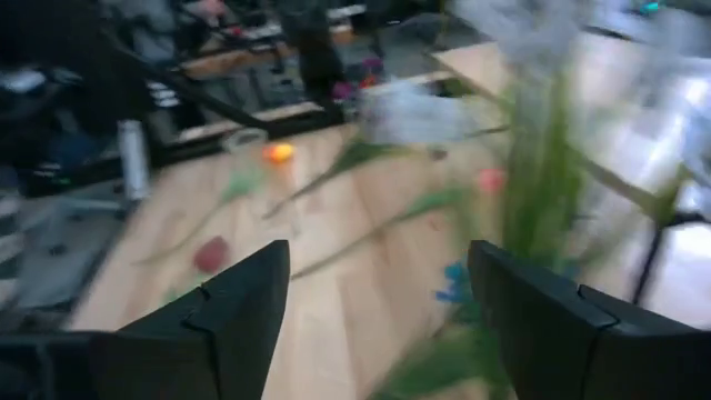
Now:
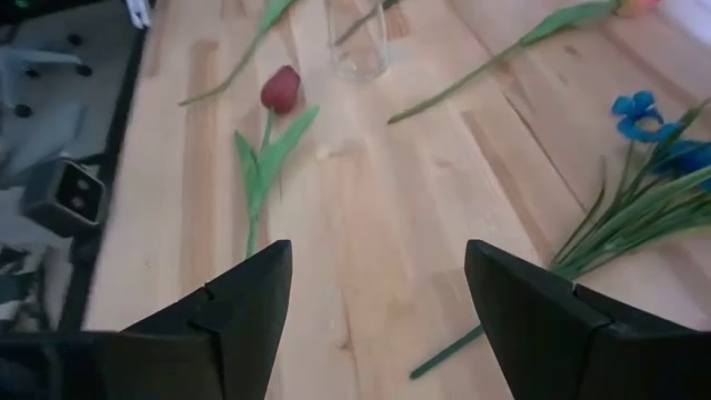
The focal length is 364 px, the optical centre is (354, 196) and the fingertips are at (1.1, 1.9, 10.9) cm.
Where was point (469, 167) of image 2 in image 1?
[332, 319]
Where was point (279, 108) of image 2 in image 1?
[205, 268]
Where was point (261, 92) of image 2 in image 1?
[194, 256]
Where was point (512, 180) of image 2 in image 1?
[356, 333]
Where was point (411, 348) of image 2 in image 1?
out of view
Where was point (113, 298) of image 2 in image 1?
out of view
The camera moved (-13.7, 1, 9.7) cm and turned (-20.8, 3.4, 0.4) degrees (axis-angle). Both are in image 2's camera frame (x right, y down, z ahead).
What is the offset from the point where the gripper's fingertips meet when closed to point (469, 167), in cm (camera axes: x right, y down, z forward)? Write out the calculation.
Same point in image 1: (332, 319)
Lens distortion: small
Corrected for the turn = (332, 319) rotated by (20.8, -3.4, -0.4) degrees = (312, 183)
Disparity in x = 312 − 469 = -157 px
Pixels from centre = 312 − 354 = -42 px
Depth = (focal length × move right − pixels from centre × move ahead) / disparity = (364 × (-13.7) − (-42) × 9.7) / (-157) = (-4986.8 − (-407.4)) / (-157) = -4579.4 / (-157) = 29.2 cm
Right of the camera = (x − centre x) × depth / focal length = (469 − 354) × 29.2 / 364 = 9.2 cm
Down from the camera = (y − centre y) × depth / focal length = (167 − 196) × 29.2 / 364 = -2.3 cm
From the fingertips = (right, down, depth) − fingertips = (9.2, -2.3, 29.2) − (1.1, 1.9, 10.9) = (8.1, -4.2, 18.3) cm
Between the fingers? no
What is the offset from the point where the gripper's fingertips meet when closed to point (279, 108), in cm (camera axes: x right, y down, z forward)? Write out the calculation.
Same point in image 1: (205, 268)
Lens distortion: small
Corrected for the turn = (205, 268) rotated by (20.8, -3.4, -0.4) degrees = (180, 136)
Disparity in x = 180 − 279 = -99 px
Pixels from centre = 180 − 354 = -174 px
Depth = (focal length × move right − pixels from centre × move ahead) / disparity = (364 × (-13.7) − (-174) × 9.7) / (-99) = (-4986.8 − (-1687.8)) / (-99) = -3299 / (-99) = 33.3 cm
Right of the camera = (x − centre x) × depth / focal length = (279 − 354) × 33.3 / 364 = -6.9 cm
Down from the camera = (y − centre y) × depth / focal length = (108 − 196) × 33.3 / 364 = -8.1 cm
From the fingertips = (right, down, depth) − fingertips = (-6.9, -8.1, 33.3) − (1.1, 1.9, 10.9) = (-8.0, -10.0, 22.4) cm
Between the fingers? no
